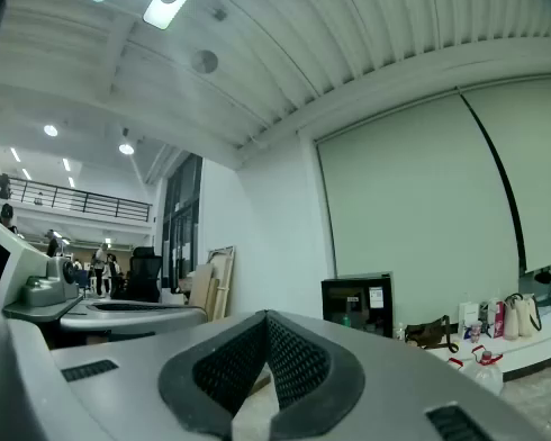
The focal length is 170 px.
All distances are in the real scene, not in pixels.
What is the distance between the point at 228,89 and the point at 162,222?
217.54 inches

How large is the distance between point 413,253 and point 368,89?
5.531ft

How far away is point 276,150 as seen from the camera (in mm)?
2253

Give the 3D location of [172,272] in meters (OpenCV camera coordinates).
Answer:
(-3.054, 1.532, 4.389)

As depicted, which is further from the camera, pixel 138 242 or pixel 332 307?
pixel 138 242

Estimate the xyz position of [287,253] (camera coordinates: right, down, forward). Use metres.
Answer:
(0.131, 0.366, 1.839)

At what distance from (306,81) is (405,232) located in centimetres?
183.0

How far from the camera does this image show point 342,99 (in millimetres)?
1601

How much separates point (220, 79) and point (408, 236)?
2.369 m

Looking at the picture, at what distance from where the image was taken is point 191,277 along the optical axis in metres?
2.801

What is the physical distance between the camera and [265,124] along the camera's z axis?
216.4 cm

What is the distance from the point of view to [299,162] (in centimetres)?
197.5

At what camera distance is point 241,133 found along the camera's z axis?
90.28 inches

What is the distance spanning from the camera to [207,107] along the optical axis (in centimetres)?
176.7

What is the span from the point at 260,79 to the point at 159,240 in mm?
5883

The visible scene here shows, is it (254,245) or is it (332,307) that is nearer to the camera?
(332,307)

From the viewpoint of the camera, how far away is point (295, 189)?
194.4cm

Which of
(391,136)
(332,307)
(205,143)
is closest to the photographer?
(332,307)

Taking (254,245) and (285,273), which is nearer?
(285,273)

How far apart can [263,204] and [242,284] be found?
1109 millimetres

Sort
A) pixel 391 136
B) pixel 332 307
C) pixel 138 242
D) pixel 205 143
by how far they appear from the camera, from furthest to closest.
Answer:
pixel 138 242 → pixel 205 143 → pixel 391 136 → pixel 332 307

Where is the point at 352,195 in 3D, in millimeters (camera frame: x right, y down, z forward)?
(803, -269, 1687)

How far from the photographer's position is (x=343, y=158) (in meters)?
1.822
